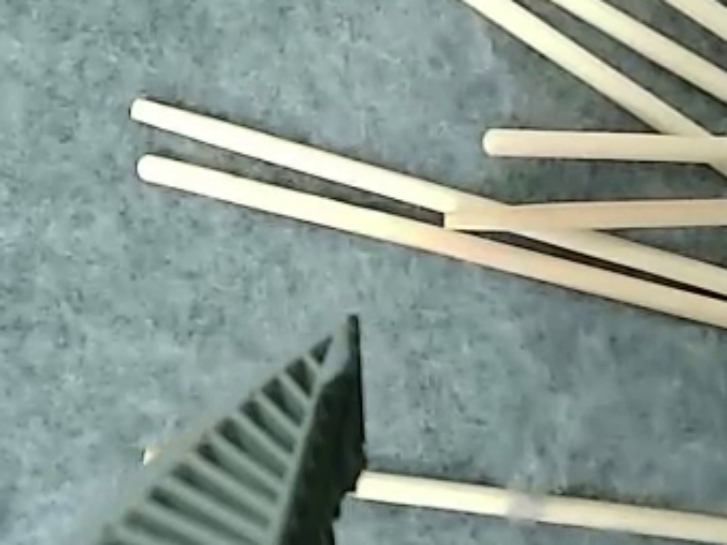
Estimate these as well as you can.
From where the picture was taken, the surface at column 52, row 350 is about 20.0 centimetres away.
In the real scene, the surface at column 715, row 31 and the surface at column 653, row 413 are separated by 7.8 centimetres, point to point.
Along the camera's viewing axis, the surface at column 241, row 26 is 18.9 centimetres out.
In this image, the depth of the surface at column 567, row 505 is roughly 20.1 centimetres.
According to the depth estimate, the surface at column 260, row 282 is 19.6 centimetres from the camera.
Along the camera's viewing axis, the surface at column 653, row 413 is 19.8 centimetres out.
